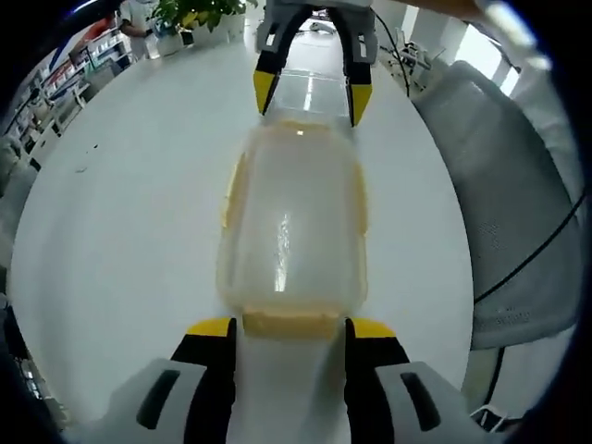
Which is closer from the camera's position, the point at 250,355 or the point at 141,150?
the point at 250,355

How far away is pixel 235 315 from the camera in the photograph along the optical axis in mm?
129

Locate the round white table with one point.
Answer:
(120, 213)

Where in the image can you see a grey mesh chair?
(518,203)

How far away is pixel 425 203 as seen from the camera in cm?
18.0

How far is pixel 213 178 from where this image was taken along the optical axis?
17.5 centimetres

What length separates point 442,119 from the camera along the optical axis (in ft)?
0.788

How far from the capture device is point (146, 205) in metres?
0.159

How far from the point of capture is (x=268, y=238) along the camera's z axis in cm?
15.2

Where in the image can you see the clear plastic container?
(291, 217)

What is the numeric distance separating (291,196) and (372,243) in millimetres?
81

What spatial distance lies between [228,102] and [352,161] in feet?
0.646

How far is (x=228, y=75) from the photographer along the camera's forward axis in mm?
272

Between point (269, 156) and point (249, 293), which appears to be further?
point (269, 156)

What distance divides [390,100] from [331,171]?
9.38 inches

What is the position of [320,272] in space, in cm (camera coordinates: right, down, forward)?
(1.9, 3.3, 14.3)

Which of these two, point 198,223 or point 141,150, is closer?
point 198,223

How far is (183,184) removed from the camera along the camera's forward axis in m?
0.171

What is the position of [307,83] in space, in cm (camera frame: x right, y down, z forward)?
(2.1, -24.0, 26.1)

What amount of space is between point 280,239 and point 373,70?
474mm
